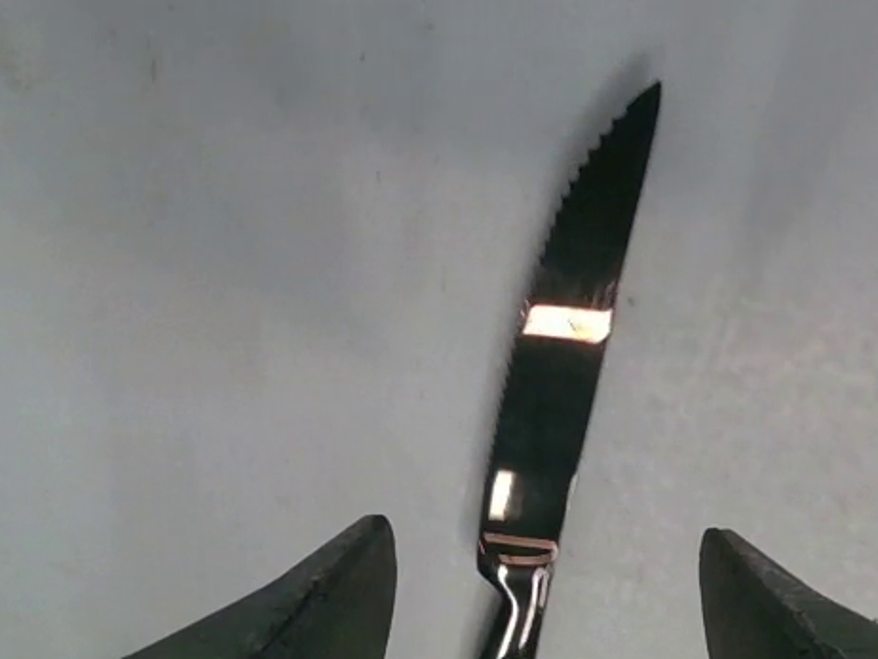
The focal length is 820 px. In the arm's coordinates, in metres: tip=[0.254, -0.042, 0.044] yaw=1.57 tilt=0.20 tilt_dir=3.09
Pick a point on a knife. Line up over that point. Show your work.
Knife: pixel (567, 316)
Going straight down, the gripper lands at: (542, 432)
Gap right in the picture ≈ 0.005 m
Gap up in the picture ≈ 0.029 m
Picture right, in the arm's axes = (cos(yaw), sin(yaw)) = (cos(1.57), sin(1.57)) = (0.001, 1.000)
Picture up, in the arm's axes = (-sin(yaw), cos(yaw)) = (-1.000, 0.001)
Move = gap right × picture right + gap up × picture up = 0.005 × (0.001, 1.000) + 0.029 × (-1.000, 0.001) = (-0.029, 0.005) m
New position = tip + move = (0.254, -0.042) + (-0.029, 0.005) = (0.225, -0.037) m
Length of the move = √((-0.029)² + 0.005²) = 0.029 m
Lined up already (within 0.02 m)? 0.029 ≥ 0.02, so no
